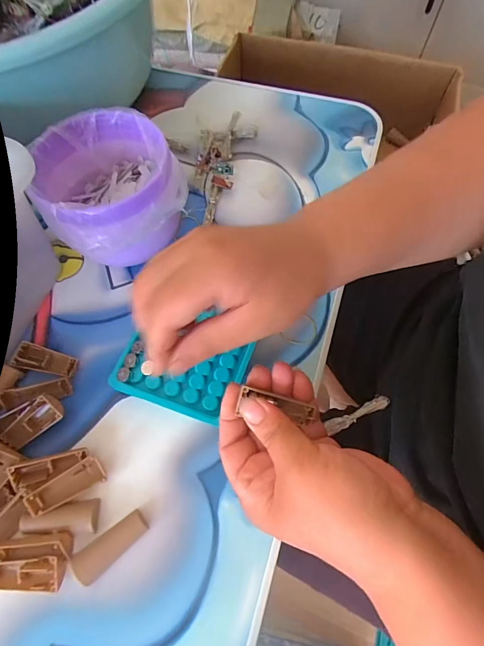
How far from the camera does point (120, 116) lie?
0.298 metres

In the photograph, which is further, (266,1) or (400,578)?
(266,1)

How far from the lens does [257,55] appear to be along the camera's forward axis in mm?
650

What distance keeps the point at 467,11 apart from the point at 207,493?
3.502 ft

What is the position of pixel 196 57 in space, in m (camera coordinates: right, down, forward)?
(-0.110, -0.637, 0.882)

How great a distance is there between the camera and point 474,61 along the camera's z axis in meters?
0.841

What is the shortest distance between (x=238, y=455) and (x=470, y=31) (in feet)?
3.454

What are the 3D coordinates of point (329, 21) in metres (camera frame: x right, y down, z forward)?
(0.204, -0.701, 0.855)

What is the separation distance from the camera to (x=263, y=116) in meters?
0.412

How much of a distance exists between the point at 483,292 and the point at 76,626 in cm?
33.0

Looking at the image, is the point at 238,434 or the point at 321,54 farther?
the point at 321,54

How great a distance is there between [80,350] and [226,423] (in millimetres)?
149

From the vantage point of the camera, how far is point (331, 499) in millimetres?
175

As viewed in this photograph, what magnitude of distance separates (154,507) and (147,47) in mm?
470

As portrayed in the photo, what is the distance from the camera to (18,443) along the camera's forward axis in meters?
0.267

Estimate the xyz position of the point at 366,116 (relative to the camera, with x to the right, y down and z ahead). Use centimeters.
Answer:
(14.1, -23.4, 41.7)

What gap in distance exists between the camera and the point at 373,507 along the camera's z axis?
0.566 ft

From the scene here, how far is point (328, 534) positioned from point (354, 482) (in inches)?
1.07

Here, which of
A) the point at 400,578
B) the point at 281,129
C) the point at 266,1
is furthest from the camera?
the point at 266,1

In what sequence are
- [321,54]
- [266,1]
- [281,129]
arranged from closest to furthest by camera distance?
[281,129] → [321,54] → [266,1]

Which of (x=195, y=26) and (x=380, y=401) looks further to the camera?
(x=195, y=26)

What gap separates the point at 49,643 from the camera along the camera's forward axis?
0.741ft

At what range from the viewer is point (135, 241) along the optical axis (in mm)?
283
